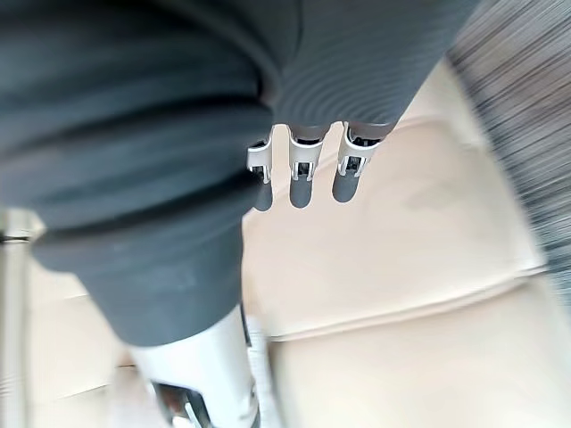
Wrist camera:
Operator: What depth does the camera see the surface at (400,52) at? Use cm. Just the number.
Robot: 7.0
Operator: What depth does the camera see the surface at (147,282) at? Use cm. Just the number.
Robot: 6.1
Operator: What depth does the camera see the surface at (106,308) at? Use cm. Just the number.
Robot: 6.6
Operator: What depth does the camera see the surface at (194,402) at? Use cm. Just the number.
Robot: 7.2
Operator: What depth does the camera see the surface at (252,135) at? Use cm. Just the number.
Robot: 6.5
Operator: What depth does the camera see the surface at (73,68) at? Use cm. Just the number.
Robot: 3.9
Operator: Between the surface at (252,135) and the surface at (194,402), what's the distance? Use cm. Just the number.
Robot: 7.1
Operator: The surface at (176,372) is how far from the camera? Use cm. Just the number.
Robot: 7.0
